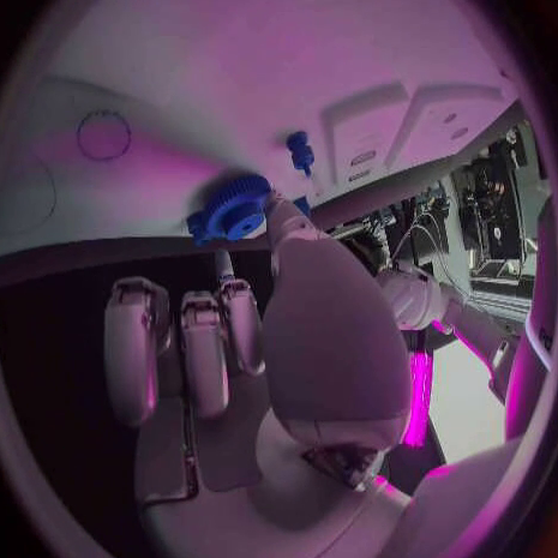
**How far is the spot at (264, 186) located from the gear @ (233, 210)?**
Around 28 millimeters.

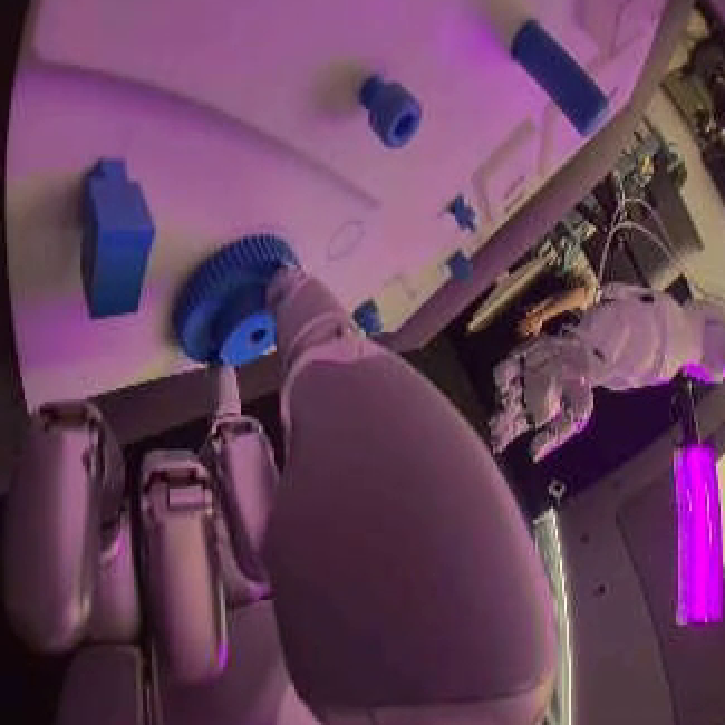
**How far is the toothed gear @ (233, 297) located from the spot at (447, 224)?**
Around 184 millimeters.

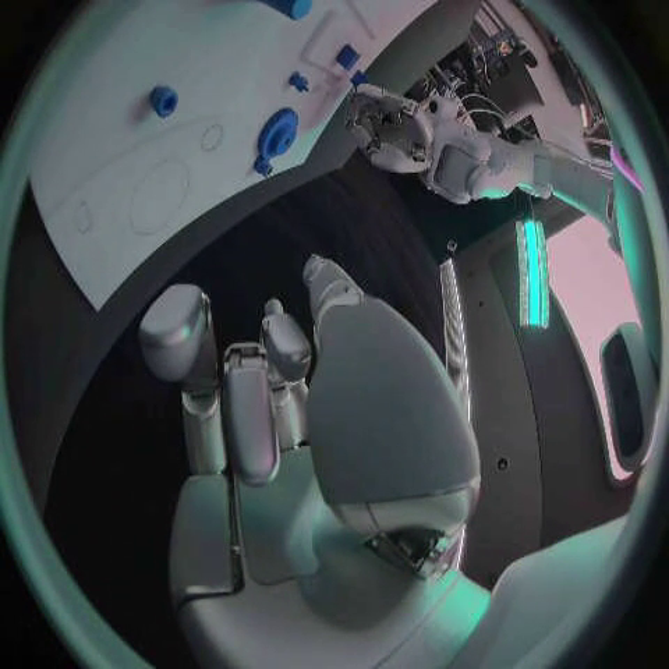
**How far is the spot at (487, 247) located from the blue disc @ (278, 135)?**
Around 2769 millimeters.

